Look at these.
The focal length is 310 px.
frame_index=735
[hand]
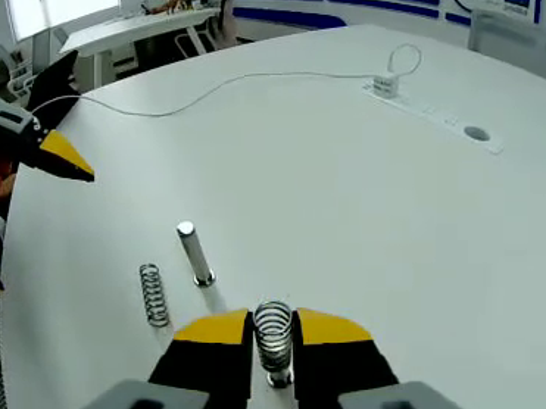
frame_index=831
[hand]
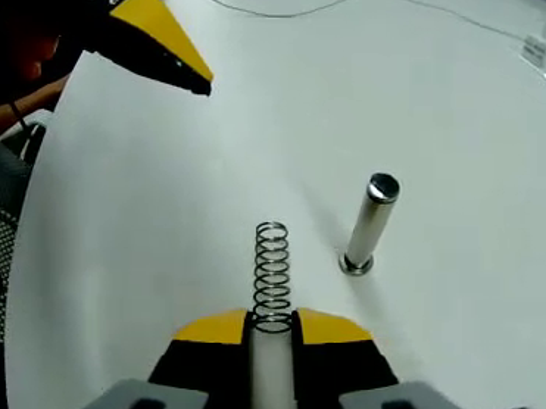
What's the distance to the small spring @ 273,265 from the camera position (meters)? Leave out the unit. 0.147
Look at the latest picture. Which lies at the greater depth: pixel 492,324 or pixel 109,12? pixel 492,324
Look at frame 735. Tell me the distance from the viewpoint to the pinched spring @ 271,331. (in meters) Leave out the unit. 0.121
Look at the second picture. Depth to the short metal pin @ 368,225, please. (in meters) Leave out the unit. 0.111
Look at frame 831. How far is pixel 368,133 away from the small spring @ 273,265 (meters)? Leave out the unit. 0.115
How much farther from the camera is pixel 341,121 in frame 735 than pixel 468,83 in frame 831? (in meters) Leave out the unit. 0.168
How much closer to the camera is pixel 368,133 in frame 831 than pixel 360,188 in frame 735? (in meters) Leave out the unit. 0.097
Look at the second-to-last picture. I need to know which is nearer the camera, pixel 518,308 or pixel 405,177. pixel 518,308
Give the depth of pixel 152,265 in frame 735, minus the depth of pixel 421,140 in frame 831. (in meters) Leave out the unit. 0.032
